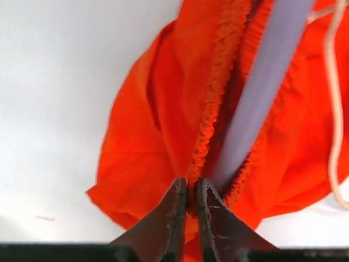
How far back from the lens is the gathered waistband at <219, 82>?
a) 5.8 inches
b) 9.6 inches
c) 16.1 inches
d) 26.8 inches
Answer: a) 5.8 inches
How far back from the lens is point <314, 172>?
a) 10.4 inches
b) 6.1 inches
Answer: a) 10.4 inches
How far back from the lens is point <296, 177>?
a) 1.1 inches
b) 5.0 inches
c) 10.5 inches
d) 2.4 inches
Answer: c) 10.5 inches
